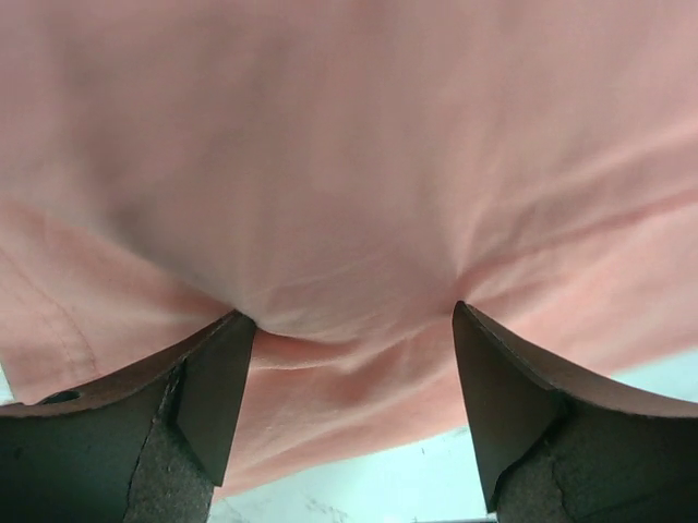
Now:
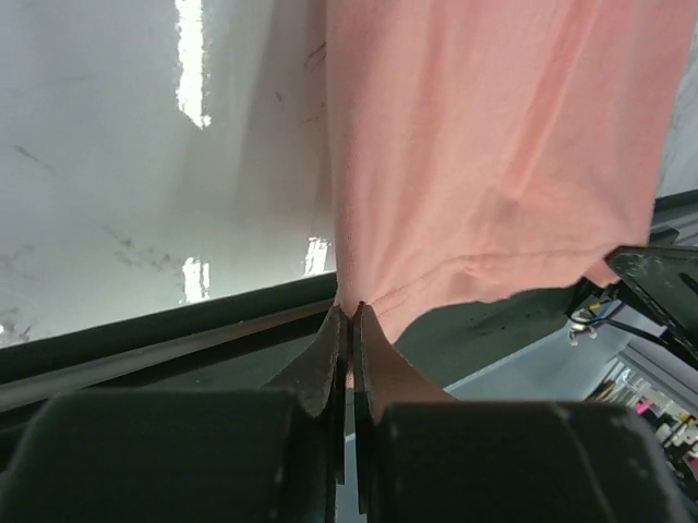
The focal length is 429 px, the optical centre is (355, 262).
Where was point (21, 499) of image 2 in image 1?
on the gripper
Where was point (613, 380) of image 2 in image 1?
out of view
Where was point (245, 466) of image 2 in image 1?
on the gripper
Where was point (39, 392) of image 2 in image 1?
out of view
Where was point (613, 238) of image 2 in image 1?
out of view
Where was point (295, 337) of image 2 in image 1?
out of view
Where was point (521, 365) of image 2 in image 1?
out of view
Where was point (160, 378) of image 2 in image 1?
out of view
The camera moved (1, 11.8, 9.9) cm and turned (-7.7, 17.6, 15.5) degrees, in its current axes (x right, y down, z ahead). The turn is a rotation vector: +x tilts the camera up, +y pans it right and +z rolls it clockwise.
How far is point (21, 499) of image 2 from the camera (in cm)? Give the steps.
In image 1: it moves with the camera, so can't triangulate
Estimated depth ≈ 2.9 cm
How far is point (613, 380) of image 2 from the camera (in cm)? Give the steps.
In image 1: out of view, so can't triangulate
Estimated depth ≈ 88.2 cm
